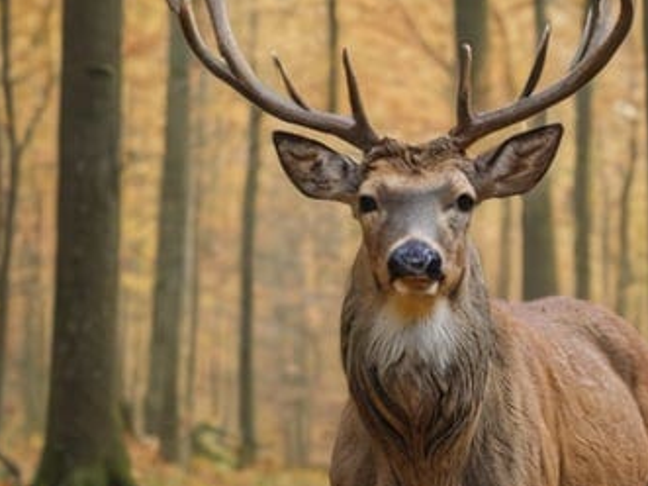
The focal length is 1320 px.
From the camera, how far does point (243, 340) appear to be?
2046cm

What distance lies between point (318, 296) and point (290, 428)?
4839 mm

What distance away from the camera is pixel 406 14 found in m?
24.3

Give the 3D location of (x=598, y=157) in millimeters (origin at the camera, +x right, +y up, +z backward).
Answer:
(6359, 1967, -30737)

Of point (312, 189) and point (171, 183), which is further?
point (171, 183)

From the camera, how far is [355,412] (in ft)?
13.5

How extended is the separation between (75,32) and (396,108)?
1478 cm

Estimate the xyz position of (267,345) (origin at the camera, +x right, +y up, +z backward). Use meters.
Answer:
(-1.87, -3.40, -43.62)

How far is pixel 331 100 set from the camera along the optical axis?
1817 cm

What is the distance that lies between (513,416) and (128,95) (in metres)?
24.8

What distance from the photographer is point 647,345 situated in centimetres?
543

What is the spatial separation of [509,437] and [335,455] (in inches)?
21.3

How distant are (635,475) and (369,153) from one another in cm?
161

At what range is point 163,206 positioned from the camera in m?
17.9

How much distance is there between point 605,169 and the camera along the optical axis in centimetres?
3329

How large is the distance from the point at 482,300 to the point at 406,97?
22.4 meters

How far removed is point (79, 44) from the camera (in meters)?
11.9

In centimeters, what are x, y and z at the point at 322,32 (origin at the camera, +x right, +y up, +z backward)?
(-3, 433, -2784)

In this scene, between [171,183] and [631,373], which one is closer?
[631,373]

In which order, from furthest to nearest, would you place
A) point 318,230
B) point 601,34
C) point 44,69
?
point 318,230, point 44,69, point 601,34

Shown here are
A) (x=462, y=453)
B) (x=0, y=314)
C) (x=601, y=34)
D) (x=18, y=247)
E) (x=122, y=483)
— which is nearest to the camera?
(x=462, y=453)

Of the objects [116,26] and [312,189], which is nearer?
[312,189]

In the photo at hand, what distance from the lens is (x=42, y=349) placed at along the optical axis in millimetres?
28426
